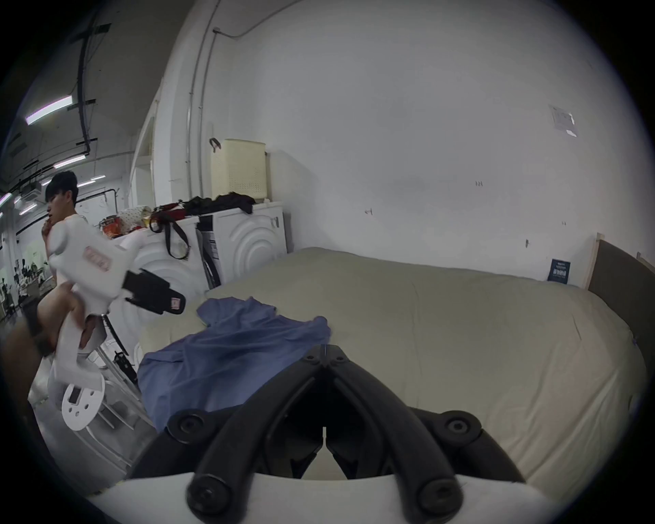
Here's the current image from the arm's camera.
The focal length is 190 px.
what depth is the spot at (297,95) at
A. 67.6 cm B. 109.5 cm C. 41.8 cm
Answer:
B
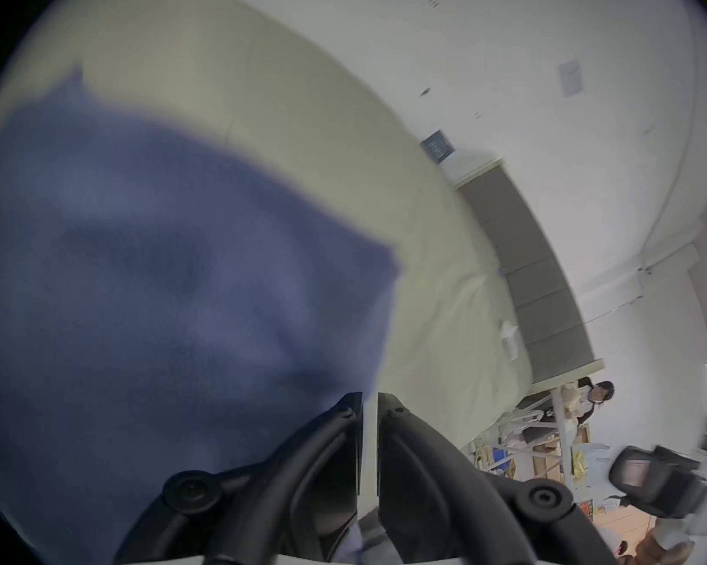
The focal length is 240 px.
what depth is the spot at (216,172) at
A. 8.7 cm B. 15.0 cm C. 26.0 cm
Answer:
B
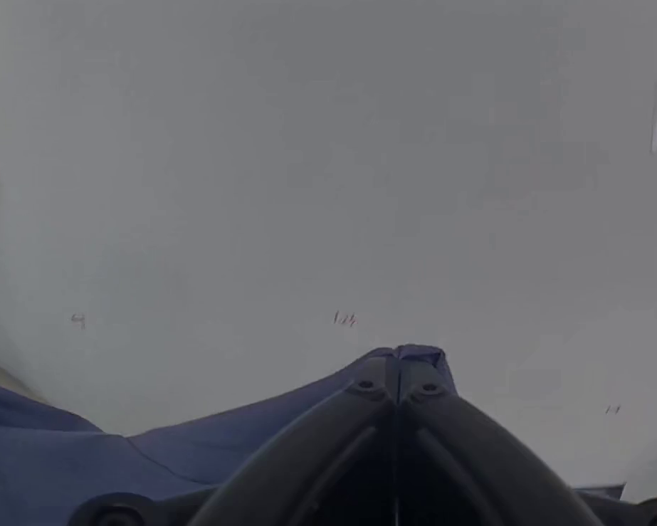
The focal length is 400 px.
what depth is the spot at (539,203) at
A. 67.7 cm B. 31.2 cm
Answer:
A
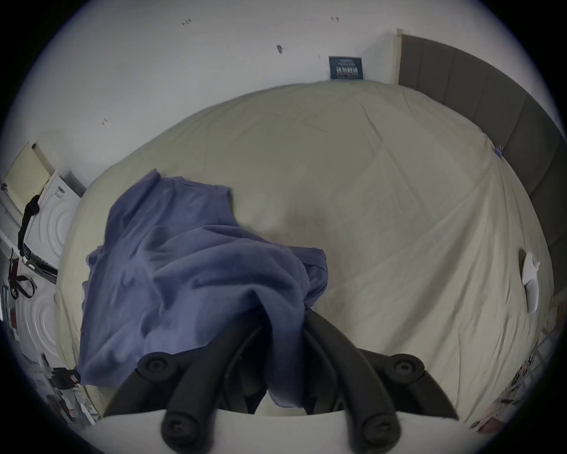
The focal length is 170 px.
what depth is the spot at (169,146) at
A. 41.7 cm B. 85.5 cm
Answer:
A
